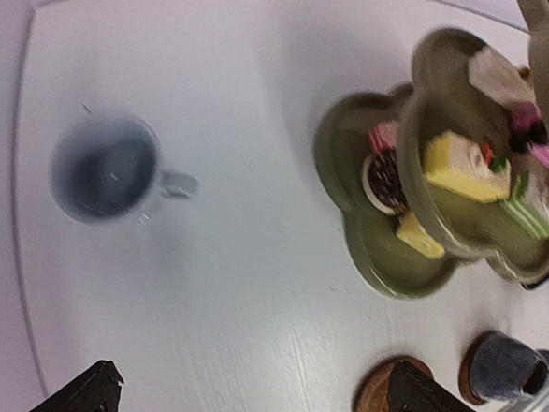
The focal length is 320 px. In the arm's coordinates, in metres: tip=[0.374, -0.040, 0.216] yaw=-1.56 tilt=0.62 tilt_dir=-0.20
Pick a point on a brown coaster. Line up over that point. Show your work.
Brown coaster: pixel (371, 406)
Where the gripper would land: (223, 309)
Gap right in the image ≈ 0.161 m
Gap up in the image ≈ -0.119 m
Image right, in the arm's axes = (cos(yaw), sin(yaw)) = (cos(-1.56), sin(-1.56)) = (0.011, -1.000)
Image up, in the arm's axes = (-sin(yaw), cos(yaw)) = (1.000, 0.011)
Move = gap right × image right + gap up × image up = 0.161 × (0.011, -1.000) + (-0.119) × (1.000, 0.011) = (-0.117, -0.162) m
Goal = tip + move = (0.374, -0.040) + (-0.117, -0.162) = (0.257, -0.202) m
Length of the move = √((-0.117)² + (-0.162)²) = 0.200 m
Already lined up (within 0.02 m)? 0.200 ≥ 0.02, so no
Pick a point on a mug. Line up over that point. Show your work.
Mug: pixel (109, 177)
Where the gripper would land: (223, 309)
Gap right in the image ≈ -0.104 m
Gap up in the image ≈ 0.115 m
Image right, in the arm's axes = (cos(yaw), sin(yaw)) = (cos(-1.56), sin(-1.56)) = (0.011, -1.000)
Image up, in the arm's axes = (-sin(yaw), cos(yaw)) = (1.000, 0.011)
Move = gap right × image right + gap up × image up = -0.104 × (0.011, -1.000) + 0.115 × (1.000, 0.011) = (0.114, 0.105) m
Goal = tip + move = (0.374, -0.040) + (0.114, 0.105) = (0.488, 0.065) m
Length of the move = √(0.114² + 0.105²) = 0.155 m
Already lined up (within 0.02 m)? 0.155 ≥ 0.02, so no
